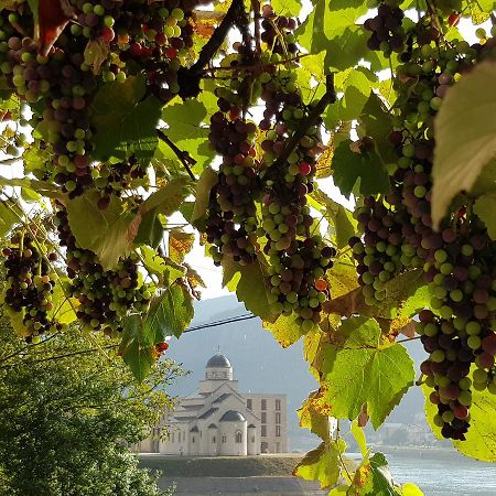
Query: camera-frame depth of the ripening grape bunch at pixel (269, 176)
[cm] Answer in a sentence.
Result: Looking through the camera, the ripening grape bunch at pixel (269, 176) is about 106.8 cm away.
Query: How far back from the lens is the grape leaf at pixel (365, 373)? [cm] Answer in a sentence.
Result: In this image, the depth of the grape leaf at pixel (365, 373) is roughly 107.9 cm.
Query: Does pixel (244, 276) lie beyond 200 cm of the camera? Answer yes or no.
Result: No
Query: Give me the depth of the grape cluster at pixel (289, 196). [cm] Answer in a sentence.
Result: The grape cluster at pixel (289, 196) is at a depth of 106.7 cm.
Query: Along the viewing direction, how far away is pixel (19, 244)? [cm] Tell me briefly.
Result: The distance between the lens and pixel (19, 244) is 114.1 cm.
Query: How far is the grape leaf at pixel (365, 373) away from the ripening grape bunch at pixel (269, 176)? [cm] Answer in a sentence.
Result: The distance from the grape leaf at pixel (365, 373) to the ripening grape bunch at pixel (269, 176) is 22.4 cm.
